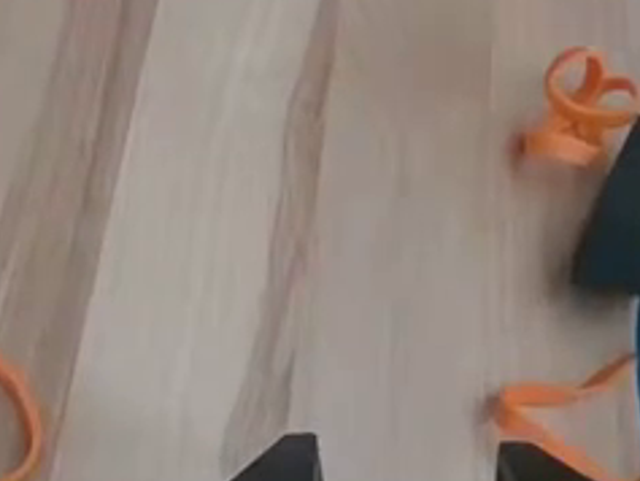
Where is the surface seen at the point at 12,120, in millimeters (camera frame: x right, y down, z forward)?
(-70, -27, 203)

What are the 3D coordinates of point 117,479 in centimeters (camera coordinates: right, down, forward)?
(-4.1, 4.9, 17.7)

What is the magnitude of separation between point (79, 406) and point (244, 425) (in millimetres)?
35

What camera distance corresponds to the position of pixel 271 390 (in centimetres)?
19.5

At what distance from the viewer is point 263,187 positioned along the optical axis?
21.6 cm

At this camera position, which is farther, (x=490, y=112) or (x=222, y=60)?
(x=490, y=112)

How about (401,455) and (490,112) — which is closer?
(401,455)

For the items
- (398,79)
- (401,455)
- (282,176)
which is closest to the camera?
(401,455)

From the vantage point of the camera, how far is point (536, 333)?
8.78 inches

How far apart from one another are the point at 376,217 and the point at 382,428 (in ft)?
0.18

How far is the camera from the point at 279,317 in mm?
203

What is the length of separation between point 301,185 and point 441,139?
4.4cm

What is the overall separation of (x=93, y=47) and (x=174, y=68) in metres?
0.02

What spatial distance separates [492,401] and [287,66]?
101 mm

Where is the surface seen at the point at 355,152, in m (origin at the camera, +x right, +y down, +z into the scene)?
(0.009, -0.022, 0.229)

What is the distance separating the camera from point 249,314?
201mm

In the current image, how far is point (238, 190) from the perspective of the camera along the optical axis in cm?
21.4

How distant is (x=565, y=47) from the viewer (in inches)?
10.59

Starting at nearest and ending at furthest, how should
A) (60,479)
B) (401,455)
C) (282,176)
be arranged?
1. (60,479)
2. (401,455)
3. (282,176)

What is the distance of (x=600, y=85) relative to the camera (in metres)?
0.26

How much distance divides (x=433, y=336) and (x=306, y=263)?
36mm

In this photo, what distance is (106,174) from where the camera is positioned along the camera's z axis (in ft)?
0.67
